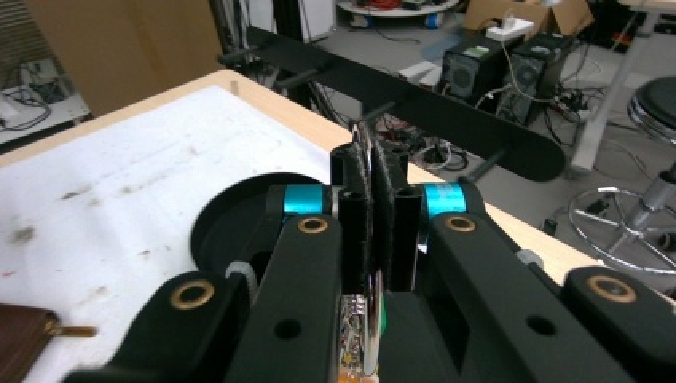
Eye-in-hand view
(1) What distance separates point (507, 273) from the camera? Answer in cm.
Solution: 6.0 cm.
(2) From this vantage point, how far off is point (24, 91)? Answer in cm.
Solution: 180.3 cm.
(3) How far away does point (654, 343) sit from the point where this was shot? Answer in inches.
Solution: 1.9 in.
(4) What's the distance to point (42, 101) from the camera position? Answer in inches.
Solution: 69.1 in.
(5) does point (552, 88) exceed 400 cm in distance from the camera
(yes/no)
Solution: No.
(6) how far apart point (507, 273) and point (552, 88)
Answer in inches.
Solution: 71.1 in.
